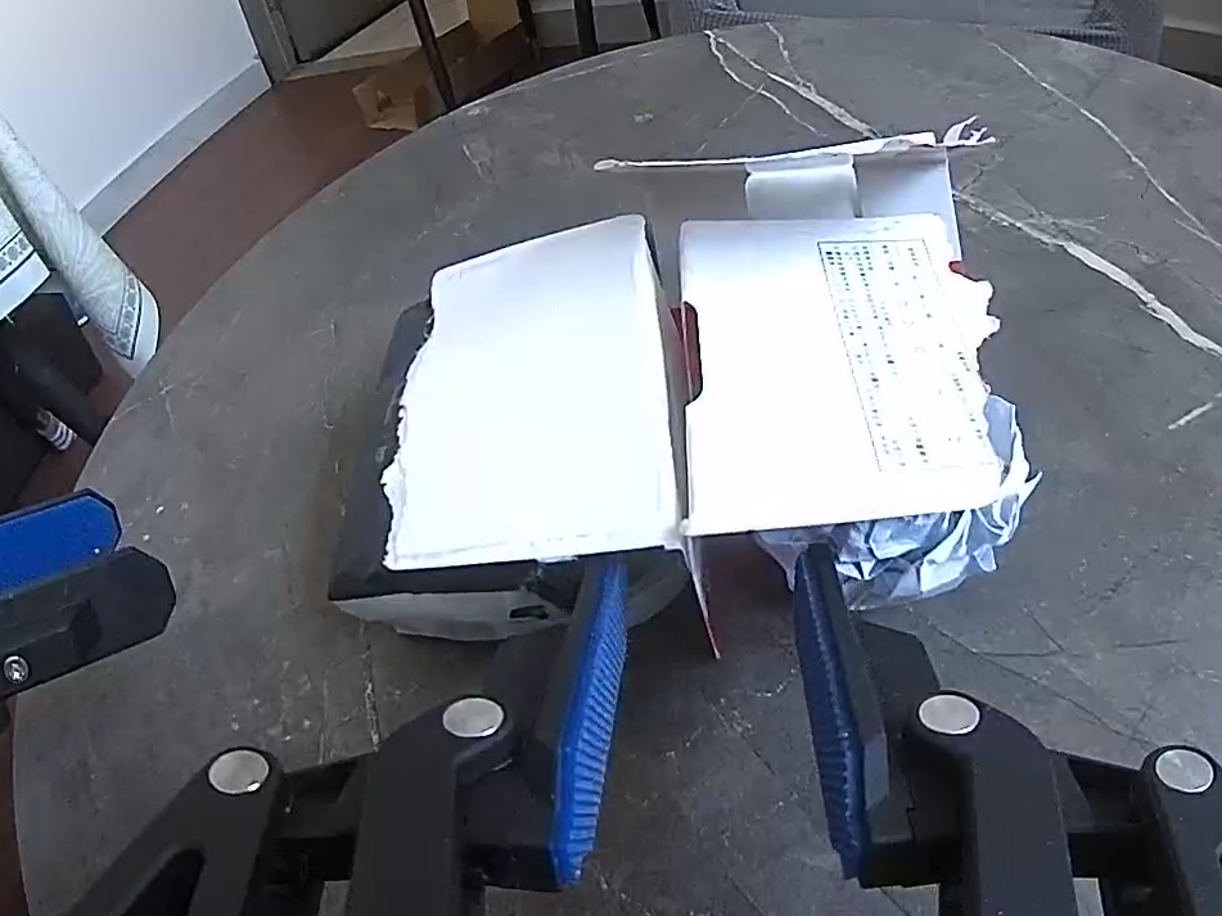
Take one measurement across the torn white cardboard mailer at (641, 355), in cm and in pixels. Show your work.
True size ≈ 11.0 cm
Edges: (409, 377), (992, 323)
Size in pixels = √((992 − 409)² + (377 − 323)²) = 585 px
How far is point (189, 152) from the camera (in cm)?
181.7
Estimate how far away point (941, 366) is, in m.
0.13
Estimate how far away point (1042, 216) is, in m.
0.22
